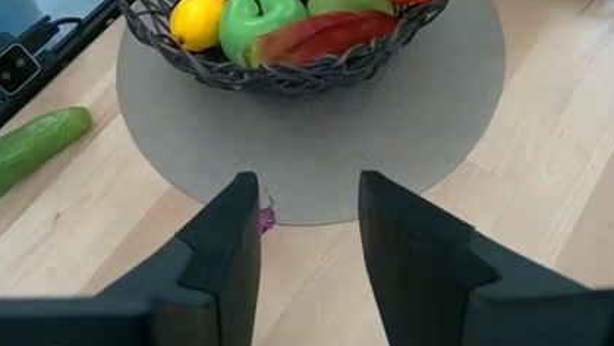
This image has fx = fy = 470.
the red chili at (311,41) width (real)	3.3cm.
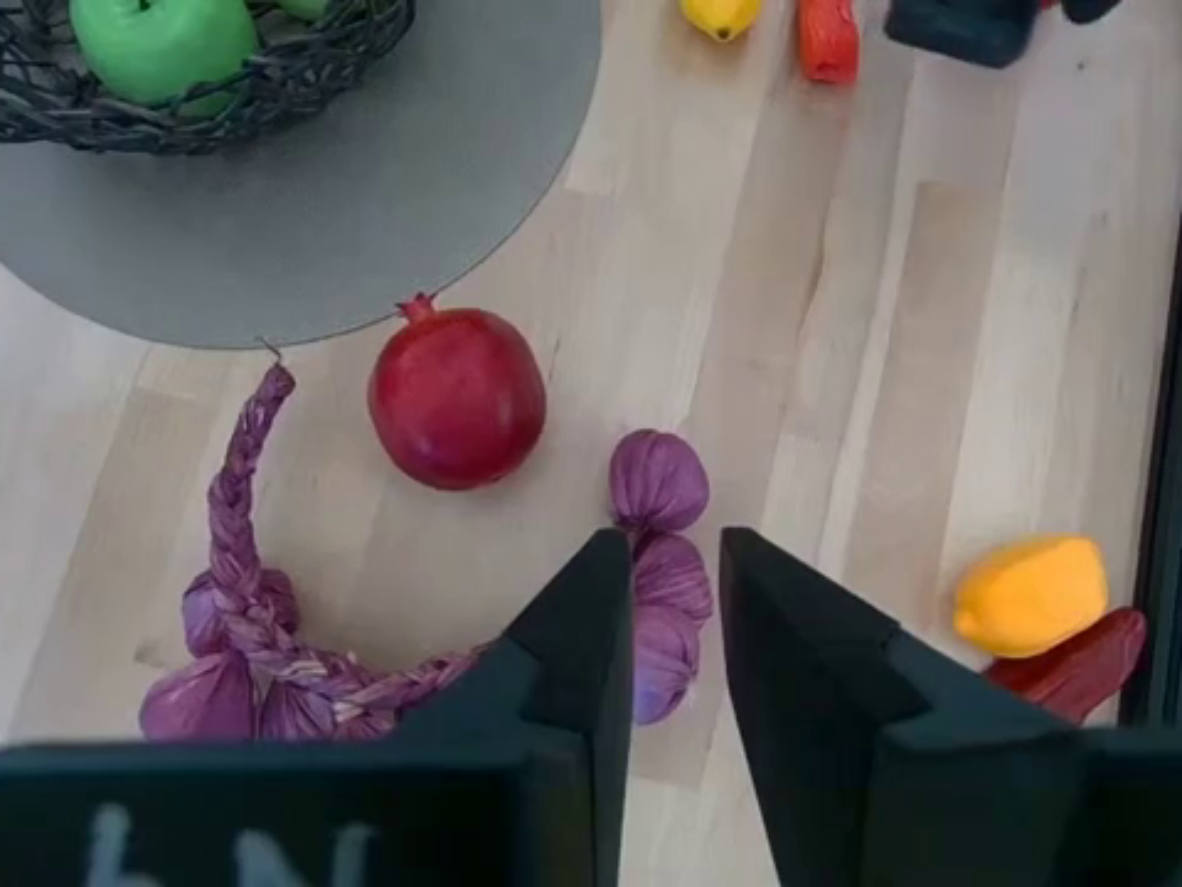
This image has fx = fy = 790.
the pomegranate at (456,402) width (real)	7.9cm.
